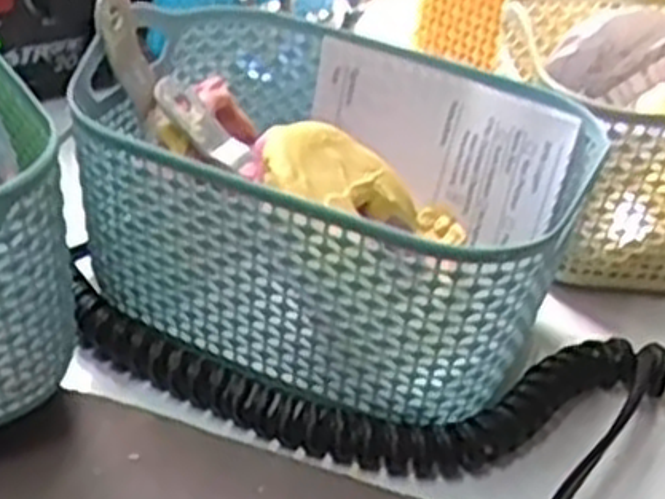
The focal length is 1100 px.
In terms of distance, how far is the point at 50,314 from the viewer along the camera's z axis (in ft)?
1.019

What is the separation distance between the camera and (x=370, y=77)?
1.379ft

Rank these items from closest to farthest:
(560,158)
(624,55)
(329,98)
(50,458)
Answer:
1. (50,458)
2. (560,158)
3. (329,98)
4. (624,55)

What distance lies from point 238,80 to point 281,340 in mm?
128

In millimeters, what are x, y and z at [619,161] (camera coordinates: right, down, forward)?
(102, -31, 402)

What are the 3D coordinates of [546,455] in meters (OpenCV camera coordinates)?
(0.071, 0.069, 0.368)

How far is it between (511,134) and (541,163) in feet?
0.049

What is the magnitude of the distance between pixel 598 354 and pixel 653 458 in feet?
0.136

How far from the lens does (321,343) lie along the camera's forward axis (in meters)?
0.348

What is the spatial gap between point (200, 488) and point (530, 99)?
0.179 meters

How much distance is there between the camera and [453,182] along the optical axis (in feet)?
1.374

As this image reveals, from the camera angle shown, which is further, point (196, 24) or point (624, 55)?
point (624, 55)

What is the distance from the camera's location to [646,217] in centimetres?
42.0

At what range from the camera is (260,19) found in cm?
42.3

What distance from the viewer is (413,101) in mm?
417

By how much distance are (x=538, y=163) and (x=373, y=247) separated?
0.334 feet

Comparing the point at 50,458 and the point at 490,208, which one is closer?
the point at 50,458

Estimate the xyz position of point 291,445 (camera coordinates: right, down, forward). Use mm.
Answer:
(-13, 63, 350)

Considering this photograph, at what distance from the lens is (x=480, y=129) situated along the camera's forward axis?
40.5cm

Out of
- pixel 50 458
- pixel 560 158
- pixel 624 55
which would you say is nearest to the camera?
pixel 50 458

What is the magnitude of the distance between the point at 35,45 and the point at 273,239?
0.729 feet

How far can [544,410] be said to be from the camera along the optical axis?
0.372 m

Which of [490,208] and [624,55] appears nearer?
[490,208]
